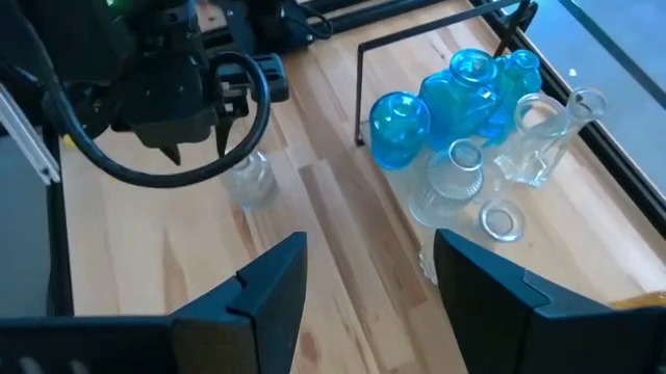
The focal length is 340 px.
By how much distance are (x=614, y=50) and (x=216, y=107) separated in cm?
211.5

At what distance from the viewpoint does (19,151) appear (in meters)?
0.496

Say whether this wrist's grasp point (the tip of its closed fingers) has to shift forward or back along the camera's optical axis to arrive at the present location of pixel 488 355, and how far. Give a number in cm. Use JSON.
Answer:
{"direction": "back", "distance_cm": 3.5}

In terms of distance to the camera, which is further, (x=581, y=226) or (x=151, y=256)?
(x=151, y=256)

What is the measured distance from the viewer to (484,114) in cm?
36.8

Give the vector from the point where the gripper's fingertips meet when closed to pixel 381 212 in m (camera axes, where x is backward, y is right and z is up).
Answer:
(-0.344, 0.046, -0.016)

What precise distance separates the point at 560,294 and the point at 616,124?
189.2cm

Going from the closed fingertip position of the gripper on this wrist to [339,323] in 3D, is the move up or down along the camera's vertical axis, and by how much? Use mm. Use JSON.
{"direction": "down", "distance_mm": 143}

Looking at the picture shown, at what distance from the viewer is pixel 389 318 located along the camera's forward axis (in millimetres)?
400

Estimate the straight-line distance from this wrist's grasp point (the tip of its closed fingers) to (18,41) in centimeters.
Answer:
18.6

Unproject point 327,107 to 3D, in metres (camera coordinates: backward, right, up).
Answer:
(-0.522, -0.019, 0.123)

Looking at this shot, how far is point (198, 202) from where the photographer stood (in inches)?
18.18

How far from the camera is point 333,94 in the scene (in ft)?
1.745

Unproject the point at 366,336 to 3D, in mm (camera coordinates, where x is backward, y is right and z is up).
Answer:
(-393, 32, -174)

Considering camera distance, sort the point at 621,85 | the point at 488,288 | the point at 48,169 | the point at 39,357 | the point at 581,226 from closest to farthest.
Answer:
the point at 39,357 < the point at 488,288 < the point at 581,226 < the point at 48,169 < the point at 621,85

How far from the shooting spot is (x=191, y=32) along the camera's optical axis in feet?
0.777

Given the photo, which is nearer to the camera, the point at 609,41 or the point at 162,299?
the point at 162,299

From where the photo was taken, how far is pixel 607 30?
5.643 feet

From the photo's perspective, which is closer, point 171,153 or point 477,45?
point 171,153

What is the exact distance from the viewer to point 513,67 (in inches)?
14.52

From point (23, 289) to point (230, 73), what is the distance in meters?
0.399

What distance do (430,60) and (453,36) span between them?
0.229ft

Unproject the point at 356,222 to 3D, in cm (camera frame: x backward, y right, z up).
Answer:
(-44.8, 2.3, -4.8)

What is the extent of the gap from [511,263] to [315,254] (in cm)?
36.6

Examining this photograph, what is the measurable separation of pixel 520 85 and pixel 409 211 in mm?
186

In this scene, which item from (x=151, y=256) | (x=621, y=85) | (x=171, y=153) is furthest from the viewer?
(x=621, y=85)

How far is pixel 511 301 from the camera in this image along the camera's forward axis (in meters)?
0.065
